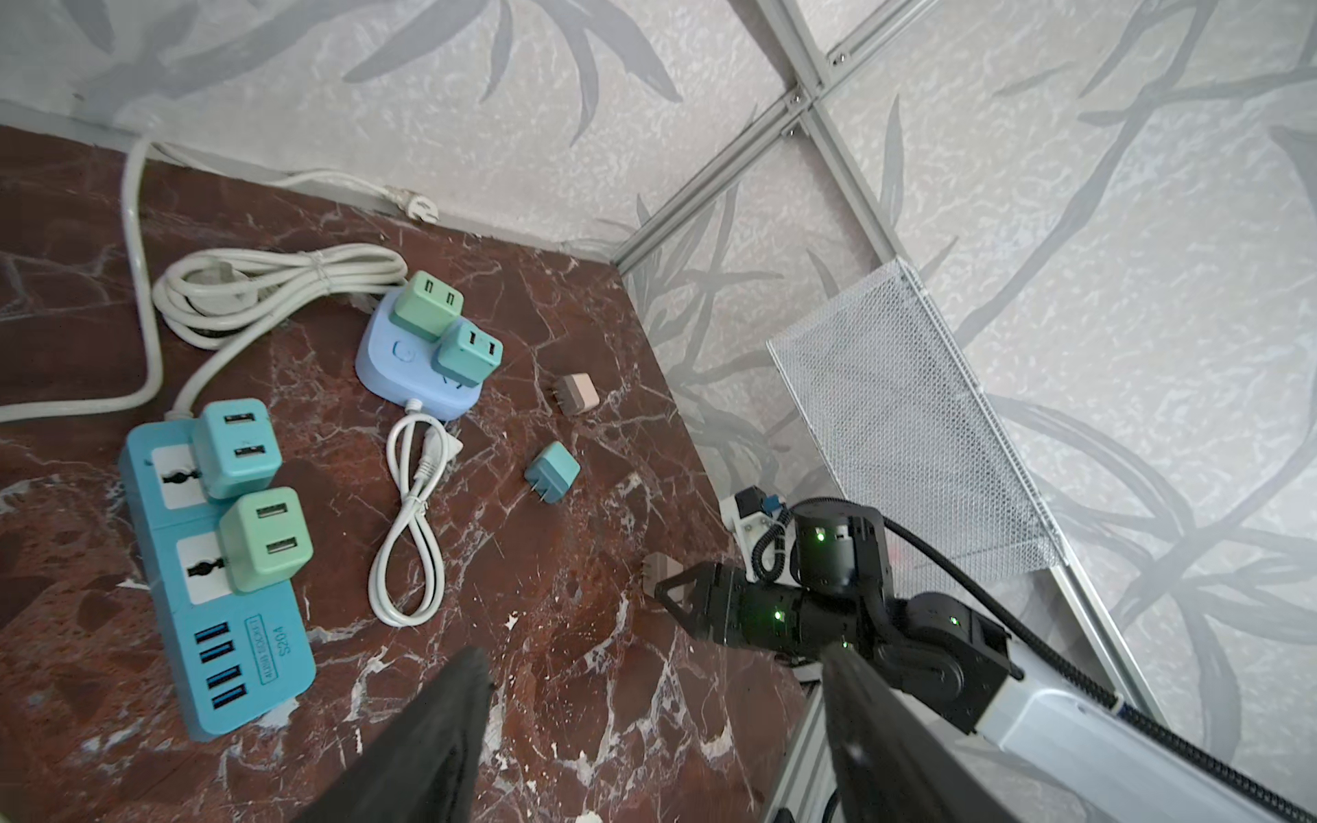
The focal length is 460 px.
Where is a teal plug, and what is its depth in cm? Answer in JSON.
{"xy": [555, 470], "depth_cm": 46.6}
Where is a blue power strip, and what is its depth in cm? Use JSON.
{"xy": [235, 638], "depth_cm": 24.4}
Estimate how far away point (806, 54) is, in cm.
54.6
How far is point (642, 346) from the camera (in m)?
0.75
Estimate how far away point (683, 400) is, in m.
0.81
